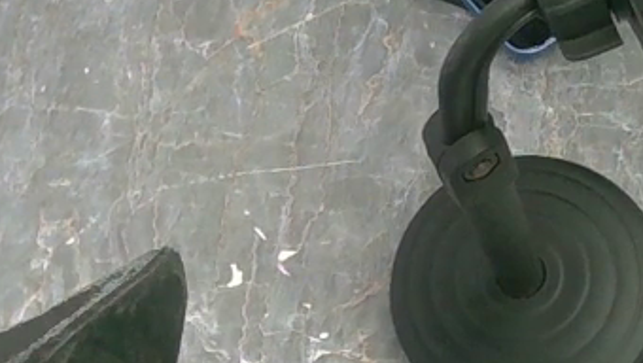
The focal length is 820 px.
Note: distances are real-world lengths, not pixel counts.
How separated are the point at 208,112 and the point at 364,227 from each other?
0.107m

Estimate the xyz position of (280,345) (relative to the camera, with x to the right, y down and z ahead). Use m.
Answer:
(-0.016, 0.071, 0.361)

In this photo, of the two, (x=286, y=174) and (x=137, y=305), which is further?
(x=286, y=174)

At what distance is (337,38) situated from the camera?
413 millimetres

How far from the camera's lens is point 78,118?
0.447 meters

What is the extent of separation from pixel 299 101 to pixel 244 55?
0.043 m

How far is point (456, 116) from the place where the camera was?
7.67 inches

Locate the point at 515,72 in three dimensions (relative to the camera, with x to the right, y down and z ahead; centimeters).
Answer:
(9.1, -5.1, 37.3)

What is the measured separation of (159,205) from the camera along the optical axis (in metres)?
0.409

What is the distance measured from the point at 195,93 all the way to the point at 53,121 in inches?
3.16

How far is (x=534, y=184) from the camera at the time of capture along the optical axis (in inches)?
13.32

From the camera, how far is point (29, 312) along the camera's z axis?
0.410 meters

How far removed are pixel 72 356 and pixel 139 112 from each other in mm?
338

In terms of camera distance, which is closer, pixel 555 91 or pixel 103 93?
pixel 555 91

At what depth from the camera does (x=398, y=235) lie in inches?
14.28

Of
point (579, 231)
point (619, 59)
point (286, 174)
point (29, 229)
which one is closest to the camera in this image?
point (579, 231)

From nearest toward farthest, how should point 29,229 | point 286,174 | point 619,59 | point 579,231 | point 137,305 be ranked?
point 137,305 < point 579,231 < point 619,59 < point 286,174 < point 29,229

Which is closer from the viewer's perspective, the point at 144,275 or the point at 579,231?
the point at 144,275

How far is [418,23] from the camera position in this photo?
40.1 cm

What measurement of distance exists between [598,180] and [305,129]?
142 millimetres

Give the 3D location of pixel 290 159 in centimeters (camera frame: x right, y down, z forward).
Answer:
(-1.3, -1.0, 39.5)

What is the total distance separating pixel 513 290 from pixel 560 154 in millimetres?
75

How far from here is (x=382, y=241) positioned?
1.194 feet
